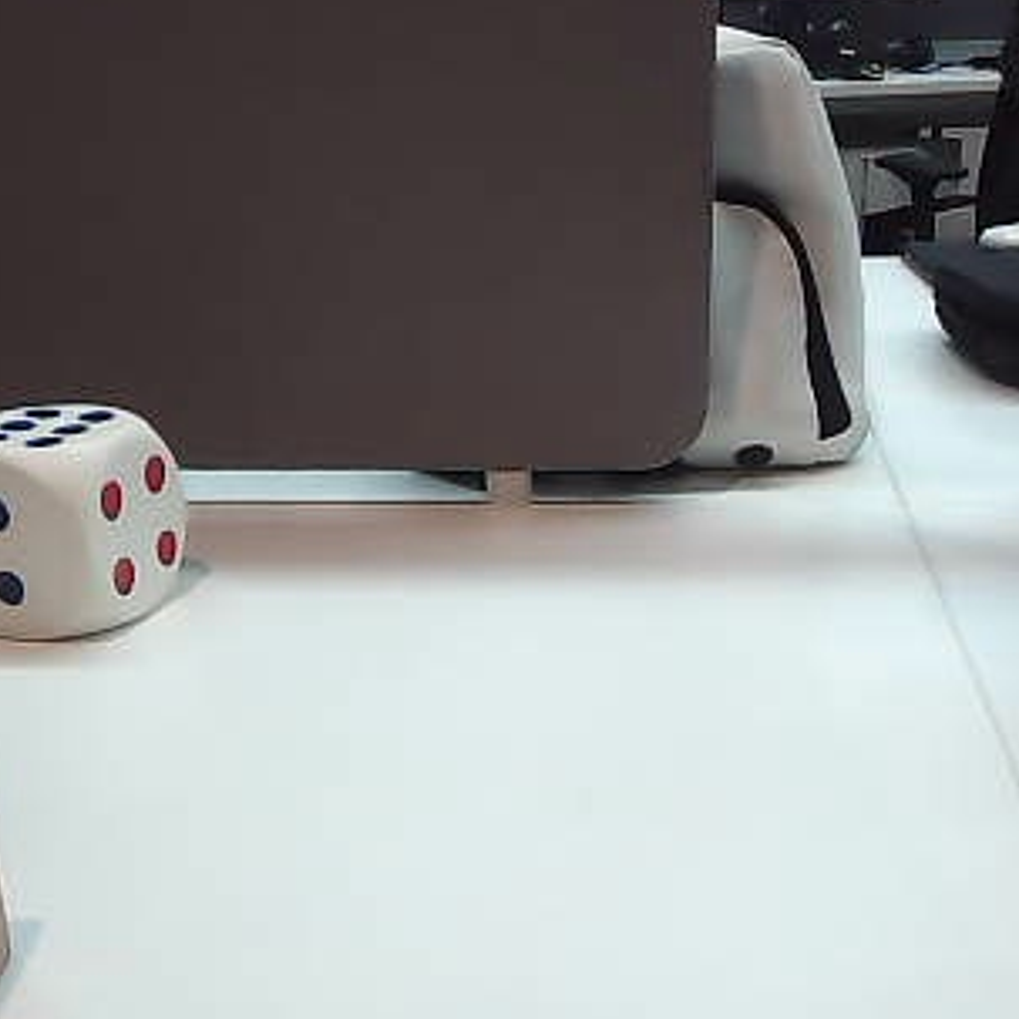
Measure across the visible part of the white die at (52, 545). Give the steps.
Physical size ~ 10.1 cm
Endpoints: (52, 405), (52, 637)
Size in the image = 637 - 405 = 232 px
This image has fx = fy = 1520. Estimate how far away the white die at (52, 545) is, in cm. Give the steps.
Distance = focal length * physical size / size in the image = 1520 * 10.1 / 232 = 66.2 cm
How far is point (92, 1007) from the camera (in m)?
0.404
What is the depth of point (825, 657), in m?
0.596
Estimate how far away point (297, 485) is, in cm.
82.1
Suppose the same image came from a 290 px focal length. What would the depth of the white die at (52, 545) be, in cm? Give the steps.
Distance = focal length * physical size / size in the image = 290 * 10.1 / 232 = 12.6 cm
